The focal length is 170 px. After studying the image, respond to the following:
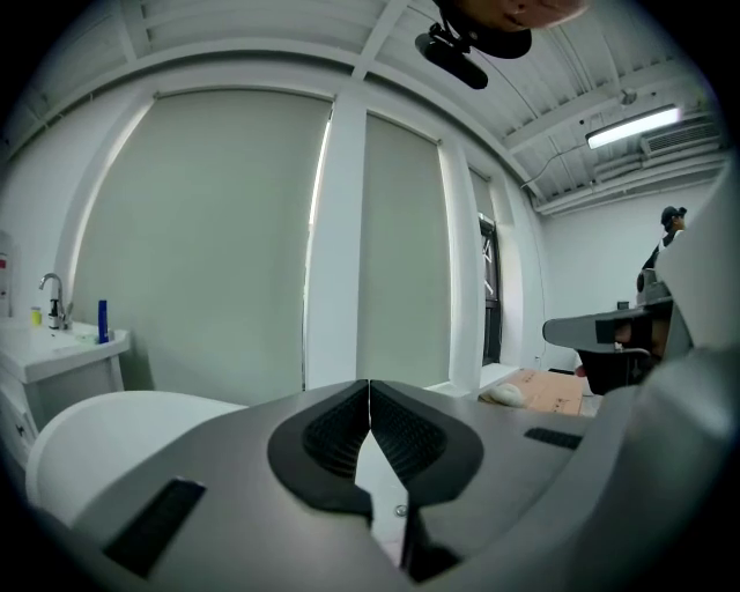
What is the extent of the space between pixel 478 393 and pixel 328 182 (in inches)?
62.01

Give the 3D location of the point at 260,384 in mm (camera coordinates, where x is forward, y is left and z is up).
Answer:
(703, 517, -420)

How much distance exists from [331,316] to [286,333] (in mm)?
258

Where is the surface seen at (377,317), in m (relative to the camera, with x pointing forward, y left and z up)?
(0.973, -0.046, -0.118)

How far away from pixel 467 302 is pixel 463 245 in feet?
1.348

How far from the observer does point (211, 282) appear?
0.636 meters

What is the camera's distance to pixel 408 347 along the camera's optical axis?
1.044 metres

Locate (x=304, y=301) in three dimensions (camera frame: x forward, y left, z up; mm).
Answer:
(810, 311, -23)

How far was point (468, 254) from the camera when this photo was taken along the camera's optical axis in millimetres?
1110

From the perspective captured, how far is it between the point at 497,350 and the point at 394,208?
68.45 inches

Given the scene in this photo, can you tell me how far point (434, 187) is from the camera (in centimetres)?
121.4

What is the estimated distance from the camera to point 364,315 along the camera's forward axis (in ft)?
3.093

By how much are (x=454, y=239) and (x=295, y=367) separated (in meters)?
1.334

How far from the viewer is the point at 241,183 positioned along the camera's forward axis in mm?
688

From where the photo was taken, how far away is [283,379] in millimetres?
749

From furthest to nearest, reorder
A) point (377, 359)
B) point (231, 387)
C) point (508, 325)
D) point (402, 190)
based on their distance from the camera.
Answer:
point (508, 325)
point (402, 190)
point (377, 359)
point (231, 387)

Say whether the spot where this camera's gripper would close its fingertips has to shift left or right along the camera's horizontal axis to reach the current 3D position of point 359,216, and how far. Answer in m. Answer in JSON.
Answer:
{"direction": "left", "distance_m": 0.057}

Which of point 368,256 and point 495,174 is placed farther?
point 495,174

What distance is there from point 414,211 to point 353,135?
62.0 centimetres

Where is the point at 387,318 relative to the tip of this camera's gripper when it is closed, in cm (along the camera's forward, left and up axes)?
(88.8, -10.0, -7.5)

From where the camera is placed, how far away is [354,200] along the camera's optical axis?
0.789 meters

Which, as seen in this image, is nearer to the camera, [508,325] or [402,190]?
[402,190]

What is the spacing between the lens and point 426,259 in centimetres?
112.9

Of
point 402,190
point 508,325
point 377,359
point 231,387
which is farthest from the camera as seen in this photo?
point 508,325

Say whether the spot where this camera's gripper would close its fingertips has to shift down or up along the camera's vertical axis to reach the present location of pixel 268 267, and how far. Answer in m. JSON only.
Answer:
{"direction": "up", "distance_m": 0.189}

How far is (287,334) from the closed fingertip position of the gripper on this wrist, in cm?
78.3

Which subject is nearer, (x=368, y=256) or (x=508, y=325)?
(x=368, y=256)
